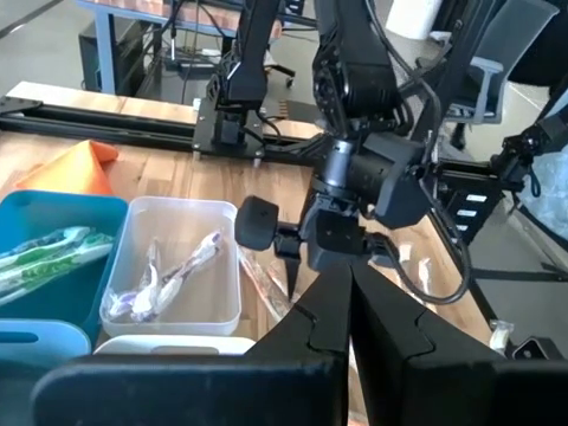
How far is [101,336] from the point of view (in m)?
0.353

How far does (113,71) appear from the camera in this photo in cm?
164.9

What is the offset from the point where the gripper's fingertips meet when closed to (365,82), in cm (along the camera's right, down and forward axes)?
(5.8, -14.3, 24.7)

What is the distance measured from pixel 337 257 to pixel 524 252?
7.134 feet

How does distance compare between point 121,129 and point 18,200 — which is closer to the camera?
point 18,200

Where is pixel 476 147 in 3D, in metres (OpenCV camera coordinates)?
(1.449, -0.495, 2.778)

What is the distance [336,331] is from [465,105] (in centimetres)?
239.2

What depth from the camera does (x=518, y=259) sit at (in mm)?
2014

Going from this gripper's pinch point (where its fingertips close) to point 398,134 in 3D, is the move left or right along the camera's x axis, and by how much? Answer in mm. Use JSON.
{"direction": "right", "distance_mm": 97}

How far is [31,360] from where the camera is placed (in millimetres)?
343

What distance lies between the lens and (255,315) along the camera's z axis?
45.3 cm

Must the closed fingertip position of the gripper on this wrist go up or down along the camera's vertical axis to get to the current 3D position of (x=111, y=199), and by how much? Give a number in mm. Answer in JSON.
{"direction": "up", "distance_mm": 36}

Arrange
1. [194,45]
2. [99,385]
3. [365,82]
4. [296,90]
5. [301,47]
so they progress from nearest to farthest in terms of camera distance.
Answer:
[99,385], [365,82], [194,45], [296,90], [301,47]

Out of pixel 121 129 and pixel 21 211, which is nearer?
pixel 21 211

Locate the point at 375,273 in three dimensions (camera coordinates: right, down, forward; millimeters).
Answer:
(22, 15, 91)

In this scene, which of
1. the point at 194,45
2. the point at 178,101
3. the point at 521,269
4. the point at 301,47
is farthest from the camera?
the point at 301,47

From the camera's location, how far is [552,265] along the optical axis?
6.566 feet

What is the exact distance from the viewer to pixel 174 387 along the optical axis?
0.116 ft

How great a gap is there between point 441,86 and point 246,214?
1.451 ft

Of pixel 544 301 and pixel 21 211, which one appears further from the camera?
pixel 544 301

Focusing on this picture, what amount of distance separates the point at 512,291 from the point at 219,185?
1744 mm

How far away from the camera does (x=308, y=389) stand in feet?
0.113

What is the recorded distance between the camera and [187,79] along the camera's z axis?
101.71 inches

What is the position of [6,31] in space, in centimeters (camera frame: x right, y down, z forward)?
(-210.0, -138.0, 305.8)

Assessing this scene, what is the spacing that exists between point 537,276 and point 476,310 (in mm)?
1780

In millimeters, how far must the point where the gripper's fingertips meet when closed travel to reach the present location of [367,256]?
300

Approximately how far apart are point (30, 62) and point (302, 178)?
2.878 m
